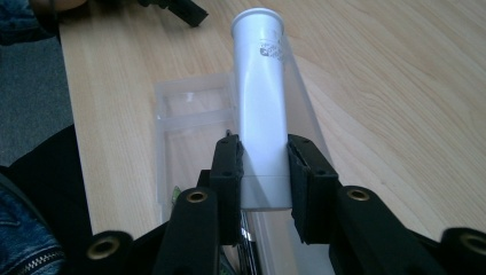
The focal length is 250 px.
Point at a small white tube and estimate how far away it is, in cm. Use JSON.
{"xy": [265, 157], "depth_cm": 9.5}
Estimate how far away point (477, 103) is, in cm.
24.3
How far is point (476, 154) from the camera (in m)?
0.22
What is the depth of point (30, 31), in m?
0.29
